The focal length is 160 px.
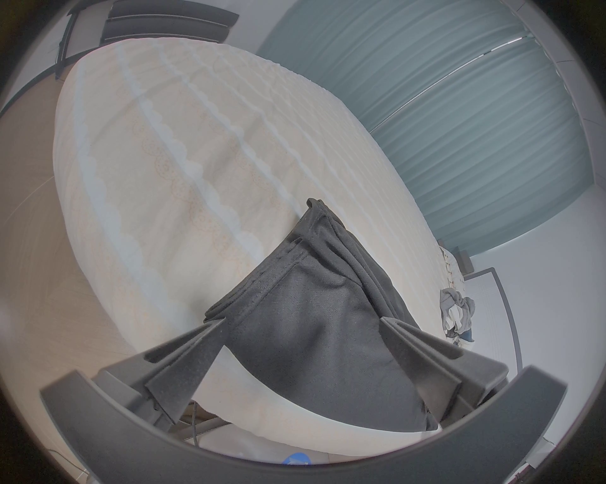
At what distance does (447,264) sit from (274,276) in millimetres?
1557

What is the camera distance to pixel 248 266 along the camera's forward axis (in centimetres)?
12.8

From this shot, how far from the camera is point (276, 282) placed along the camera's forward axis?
0.129 m

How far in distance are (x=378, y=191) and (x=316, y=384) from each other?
0.475m

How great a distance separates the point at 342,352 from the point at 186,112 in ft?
1.008

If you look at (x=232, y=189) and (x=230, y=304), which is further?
(x=232, y=189)

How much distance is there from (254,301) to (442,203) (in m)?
1.898

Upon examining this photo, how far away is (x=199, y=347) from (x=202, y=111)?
23.5cm

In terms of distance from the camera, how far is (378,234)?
0.323 metres

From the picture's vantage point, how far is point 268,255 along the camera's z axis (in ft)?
0.464

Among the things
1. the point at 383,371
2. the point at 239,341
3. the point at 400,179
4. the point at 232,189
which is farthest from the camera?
the point at 400,179

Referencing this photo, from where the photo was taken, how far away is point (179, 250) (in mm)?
97

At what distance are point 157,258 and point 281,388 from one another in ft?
0.417

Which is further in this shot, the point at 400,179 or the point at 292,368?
the point at 400,179

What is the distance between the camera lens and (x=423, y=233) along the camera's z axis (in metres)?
0.782

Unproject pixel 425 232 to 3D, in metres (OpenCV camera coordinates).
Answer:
(0.762, -0.059, 0.872)

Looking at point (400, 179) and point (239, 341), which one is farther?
point (400, 179)

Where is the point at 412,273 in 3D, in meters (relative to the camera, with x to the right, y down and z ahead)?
(0.295, 0.083, 0.388)

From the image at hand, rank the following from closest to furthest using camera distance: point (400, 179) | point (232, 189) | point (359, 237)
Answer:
1. point (232, 189)
2. point (359, 237)
3. point (400, 179)

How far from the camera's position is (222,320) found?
0.276ft

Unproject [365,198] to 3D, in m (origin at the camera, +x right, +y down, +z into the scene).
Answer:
(0.143, -0.100, 0.352)

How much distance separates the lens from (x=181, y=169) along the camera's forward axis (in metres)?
0.113

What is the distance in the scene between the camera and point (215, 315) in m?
0.093
